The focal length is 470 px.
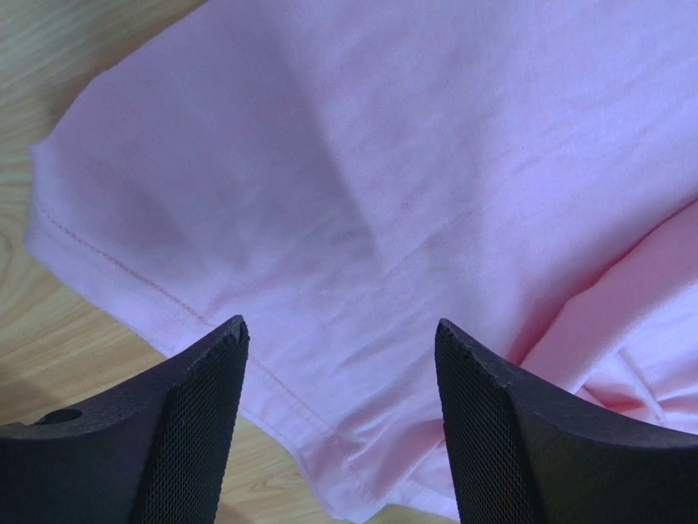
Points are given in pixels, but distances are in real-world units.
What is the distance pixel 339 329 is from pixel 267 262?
48 mm

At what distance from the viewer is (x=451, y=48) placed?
128 millimetres

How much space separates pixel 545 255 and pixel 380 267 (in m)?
0.067

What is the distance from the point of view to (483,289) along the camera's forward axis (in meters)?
0.195

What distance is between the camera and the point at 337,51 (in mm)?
124

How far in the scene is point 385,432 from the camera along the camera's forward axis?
0.859 ft

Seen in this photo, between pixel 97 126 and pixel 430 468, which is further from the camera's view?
pixel 430 468

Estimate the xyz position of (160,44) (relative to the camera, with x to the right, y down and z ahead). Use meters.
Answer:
(-0.047, -0.054, 0.116)

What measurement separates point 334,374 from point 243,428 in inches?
2.40

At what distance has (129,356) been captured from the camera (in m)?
0.189

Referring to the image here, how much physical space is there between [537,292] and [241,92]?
14.4 centimetres

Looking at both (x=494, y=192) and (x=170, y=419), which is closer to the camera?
(x=170, y=419)

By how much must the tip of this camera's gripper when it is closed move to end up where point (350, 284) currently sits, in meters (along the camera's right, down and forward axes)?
(0.003, -0.012, 0.032)

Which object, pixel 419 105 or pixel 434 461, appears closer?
pixel 419 105

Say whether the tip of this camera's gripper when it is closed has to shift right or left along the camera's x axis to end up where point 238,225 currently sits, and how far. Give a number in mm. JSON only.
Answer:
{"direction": "left", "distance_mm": 33}

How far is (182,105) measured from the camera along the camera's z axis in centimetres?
12.7

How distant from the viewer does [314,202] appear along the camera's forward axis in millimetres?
154

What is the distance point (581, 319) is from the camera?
0.642ft

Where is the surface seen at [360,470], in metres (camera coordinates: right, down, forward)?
(0.007, 0.128, 0.288)

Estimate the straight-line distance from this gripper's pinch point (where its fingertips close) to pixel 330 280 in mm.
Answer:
32

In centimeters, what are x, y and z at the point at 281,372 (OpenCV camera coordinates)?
(-3.0, 4.9, 21.0)

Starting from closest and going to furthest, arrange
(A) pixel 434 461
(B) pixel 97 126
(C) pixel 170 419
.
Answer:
1. (C) pixel 170 419
2. (B) pixel 97 126
3. (A) pixel 434 461

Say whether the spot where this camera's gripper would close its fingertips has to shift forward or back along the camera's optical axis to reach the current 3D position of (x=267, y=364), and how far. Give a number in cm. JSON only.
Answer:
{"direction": "forward", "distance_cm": 5.6}

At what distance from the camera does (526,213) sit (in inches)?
6.73

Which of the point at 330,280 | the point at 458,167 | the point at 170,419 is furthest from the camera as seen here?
the point at 330,280

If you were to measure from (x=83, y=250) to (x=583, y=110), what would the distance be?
16.5 centimetres

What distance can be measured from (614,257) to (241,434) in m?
0.193
